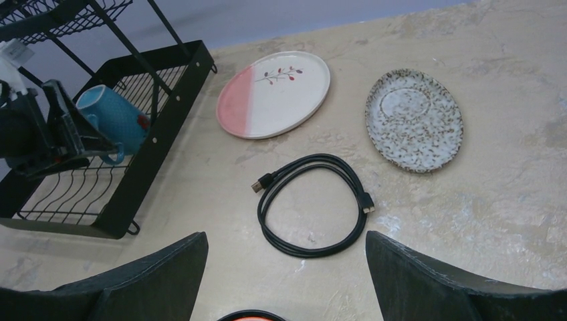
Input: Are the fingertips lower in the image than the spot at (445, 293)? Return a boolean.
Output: False
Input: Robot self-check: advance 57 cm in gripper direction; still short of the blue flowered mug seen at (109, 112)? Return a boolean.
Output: False
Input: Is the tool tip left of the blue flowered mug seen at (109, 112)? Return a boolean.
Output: False
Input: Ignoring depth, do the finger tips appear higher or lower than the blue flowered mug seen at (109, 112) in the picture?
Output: Lower
